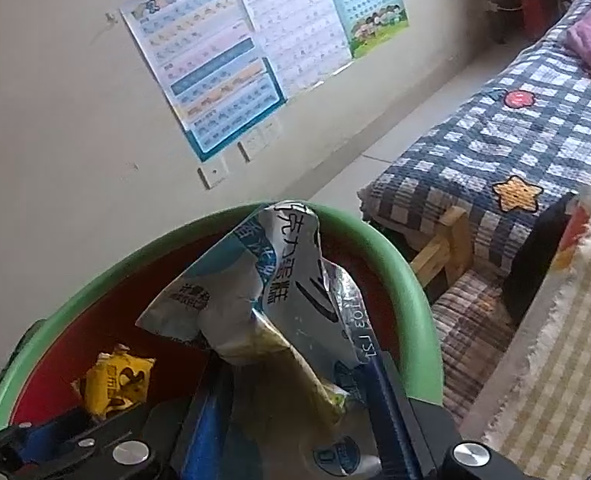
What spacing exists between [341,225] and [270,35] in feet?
4.919

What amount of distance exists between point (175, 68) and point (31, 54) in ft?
1.514

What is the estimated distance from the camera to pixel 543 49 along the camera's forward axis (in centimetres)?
115.8

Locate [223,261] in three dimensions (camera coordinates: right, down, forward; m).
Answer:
(-0.018, 0.005, 0.115)

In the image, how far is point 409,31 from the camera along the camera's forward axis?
197.7 cm

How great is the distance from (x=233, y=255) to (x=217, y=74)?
1.488 meters

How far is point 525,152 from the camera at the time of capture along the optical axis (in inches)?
33.22

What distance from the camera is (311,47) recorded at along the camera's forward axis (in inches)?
66.01

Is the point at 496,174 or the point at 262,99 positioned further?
the point at 262,99

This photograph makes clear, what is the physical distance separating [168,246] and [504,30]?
2739 mm

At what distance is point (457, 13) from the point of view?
7.101ft

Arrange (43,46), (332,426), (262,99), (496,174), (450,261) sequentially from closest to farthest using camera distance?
(332,426) < (450,261) < (496,174) < (43,46) < (262,99)

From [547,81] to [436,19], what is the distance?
1263 millimetres

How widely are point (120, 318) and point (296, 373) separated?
233mm

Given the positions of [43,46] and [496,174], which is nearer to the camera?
[496,174]

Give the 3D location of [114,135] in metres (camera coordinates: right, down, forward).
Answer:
(-0.544, -0.318, 1.319)

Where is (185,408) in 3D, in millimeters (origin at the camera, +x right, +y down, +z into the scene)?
(-24, 36, 94)

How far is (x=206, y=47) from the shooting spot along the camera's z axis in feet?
4.634

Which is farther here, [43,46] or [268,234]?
[43,46]

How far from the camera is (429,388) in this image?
15.7cm

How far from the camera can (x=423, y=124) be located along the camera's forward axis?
6.584 feet

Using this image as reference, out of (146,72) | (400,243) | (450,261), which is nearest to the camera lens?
(450,261)

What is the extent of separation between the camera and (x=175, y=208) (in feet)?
5.036
